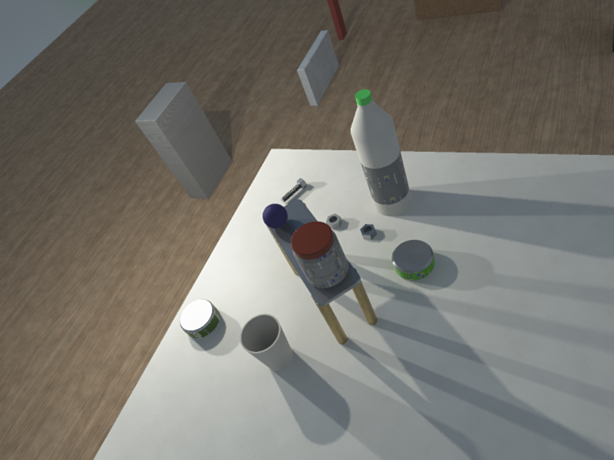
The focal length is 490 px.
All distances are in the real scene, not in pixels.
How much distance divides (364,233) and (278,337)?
0.336m

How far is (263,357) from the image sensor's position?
35.81 inches

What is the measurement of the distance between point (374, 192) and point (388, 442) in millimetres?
518

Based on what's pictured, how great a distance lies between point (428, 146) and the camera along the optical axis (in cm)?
243.4

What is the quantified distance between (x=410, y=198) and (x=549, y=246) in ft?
1.029

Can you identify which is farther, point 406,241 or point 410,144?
point 410,144

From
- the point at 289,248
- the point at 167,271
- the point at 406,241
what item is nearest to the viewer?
the point at 289,248

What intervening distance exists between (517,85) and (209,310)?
2.139m

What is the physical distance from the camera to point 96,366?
7.263 ft

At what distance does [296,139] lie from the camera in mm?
2816

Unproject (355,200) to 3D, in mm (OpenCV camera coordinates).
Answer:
(120, -73, 1204)

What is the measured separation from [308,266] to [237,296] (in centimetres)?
37.8

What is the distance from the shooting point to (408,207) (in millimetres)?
1134

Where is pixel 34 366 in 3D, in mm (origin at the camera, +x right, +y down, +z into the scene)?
(-1298, 650, 2338)

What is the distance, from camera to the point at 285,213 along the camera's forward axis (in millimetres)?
955

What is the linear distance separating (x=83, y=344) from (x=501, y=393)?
2.069m

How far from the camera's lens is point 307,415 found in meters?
0.897

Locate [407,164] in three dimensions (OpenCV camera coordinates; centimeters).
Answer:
(25.2, -16.4, 122.6)

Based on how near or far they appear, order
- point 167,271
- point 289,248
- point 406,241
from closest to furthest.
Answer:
point 289,248 < point 406,241 < point 167,271

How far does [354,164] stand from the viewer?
1289mm

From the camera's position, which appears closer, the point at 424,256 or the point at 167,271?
the point at 424,256

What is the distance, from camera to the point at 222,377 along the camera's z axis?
39.53 inches

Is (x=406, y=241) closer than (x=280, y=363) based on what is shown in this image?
No
